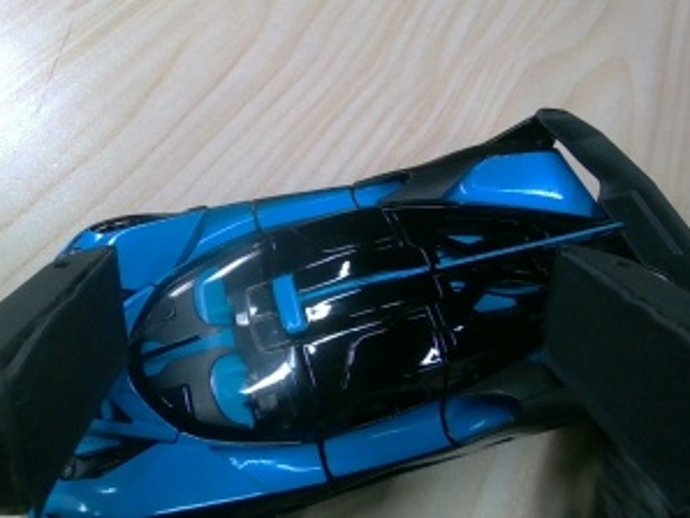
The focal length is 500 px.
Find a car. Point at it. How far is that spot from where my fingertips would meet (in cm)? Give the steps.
Where the fingertips would meet: at (327, 274), depth ≈ 11.4 cm
Car: at (334, 308), depth ≈ 9.4 cm
Forward = object depth - fingertip depth = 9.4 - 11.4 = -2.0 cm
Right of the fingertips ≈ 0.0 cm
Down from the fingertips ≈ 0.5 cm
Distance = sqrt(forward^2 + right^2 + down^2) = sqrt((-2.0)^2 + 0.0^2 + 0.5^2) = 2.1 cm
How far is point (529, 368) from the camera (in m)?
0.098
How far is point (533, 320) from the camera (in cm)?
10.1
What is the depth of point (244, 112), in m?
0.165
